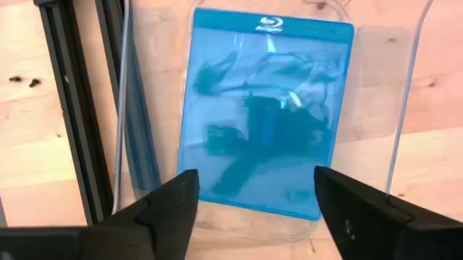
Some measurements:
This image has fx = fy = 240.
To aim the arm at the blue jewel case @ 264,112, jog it 16 millimeters to the right and 4 millimeters up.
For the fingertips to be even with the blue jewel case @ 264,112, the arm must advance 97 millimeters.
